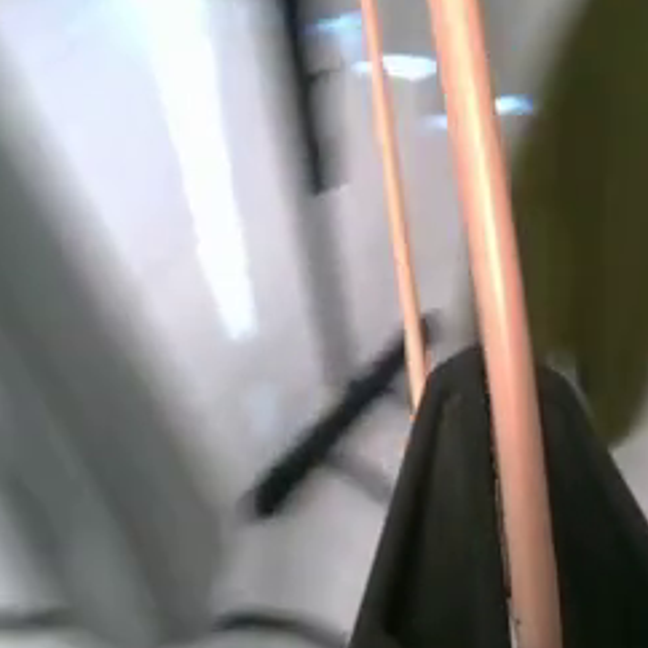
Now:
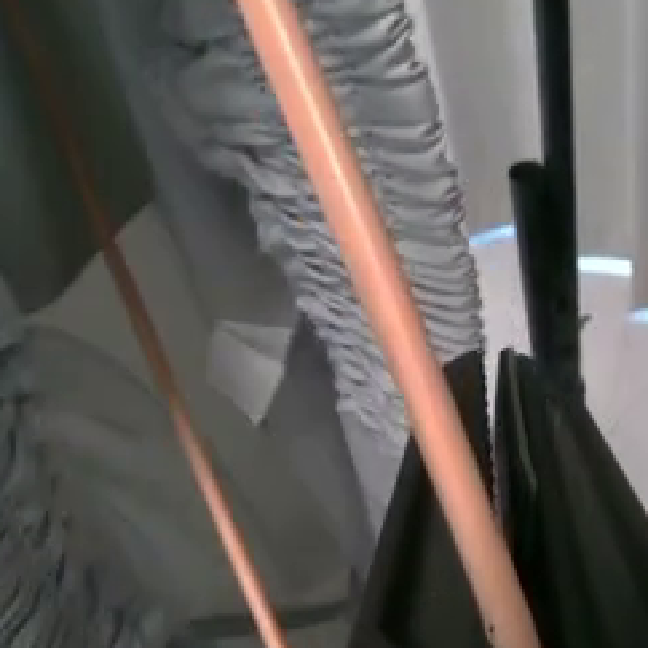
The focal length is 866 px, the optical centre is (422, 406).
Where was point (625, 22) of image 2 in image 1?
out of view
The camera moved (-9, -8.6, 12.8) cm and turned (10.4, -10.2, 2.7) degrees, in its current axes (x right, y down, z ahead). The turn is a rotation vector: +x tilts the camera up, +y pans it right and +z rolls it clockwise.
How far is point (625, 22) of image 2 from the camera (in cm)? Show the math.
In image 1: out of view, so can't triangulate
Estimated depth ≈ 119.7 cm
